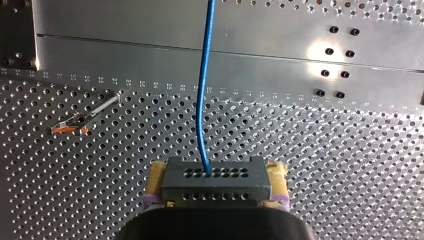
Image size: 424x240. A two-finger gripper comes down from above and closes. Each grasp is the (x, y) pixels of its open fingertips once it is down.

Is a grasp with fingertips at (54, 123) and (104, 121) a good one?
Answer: Yes

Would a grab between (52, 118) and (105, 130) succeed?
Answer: Yes

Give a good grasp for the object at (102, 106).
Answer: [[42, 120], [115, 125]]

